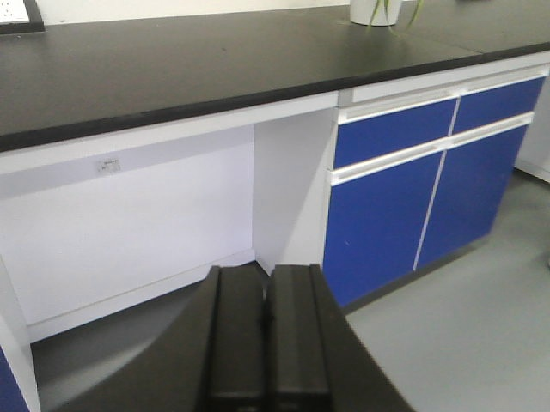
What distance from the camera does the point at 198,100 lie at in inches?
26.98

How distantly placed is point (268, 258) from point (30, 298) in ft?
2.194

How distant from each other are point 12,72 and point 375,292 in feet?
3.822

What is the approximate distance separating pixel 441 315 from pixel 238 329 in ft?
4.495

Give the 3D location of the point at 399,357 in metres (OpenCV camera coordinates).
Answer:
(0.367, 0.467, 1.166)

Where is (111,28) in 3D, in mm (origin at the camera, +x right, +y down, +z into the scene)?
(-416, -430, 1155)

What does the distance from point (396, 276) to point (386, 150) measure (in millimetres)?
487

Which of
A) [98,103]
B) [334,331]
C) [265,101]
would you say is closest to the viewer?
[334,331]

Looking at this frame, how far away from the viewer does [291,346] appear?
85 millimetres

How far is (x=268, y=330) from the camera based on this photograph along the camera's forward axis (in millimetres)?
93

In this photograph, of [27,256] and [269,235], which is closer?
[27,256]

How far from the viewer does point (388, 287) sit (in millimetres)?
1404

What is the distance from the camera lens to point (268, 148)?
1.163 meters

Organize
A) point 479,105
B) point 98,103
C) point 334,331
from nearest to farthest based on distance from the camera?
point 334,331 → point 98,103 → point 479,105

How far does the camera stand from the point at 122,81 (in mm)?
767

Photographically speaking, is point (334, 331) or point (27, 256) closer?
point (334, 331)

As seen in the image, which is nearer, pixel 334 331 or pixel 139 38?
pixel 334 331

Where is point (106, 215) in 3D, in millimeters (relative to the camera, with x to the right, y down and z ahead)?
(-410, 73, 1104)

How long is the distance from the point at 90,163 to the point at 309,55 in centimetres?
57.2

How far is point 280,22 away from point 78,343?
1.095m

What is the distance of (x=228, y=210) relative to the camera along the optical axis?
1313mm

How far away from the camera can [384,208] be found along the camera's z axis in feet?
3.620

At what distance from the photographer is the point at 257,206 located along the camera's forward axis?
4.337 ft
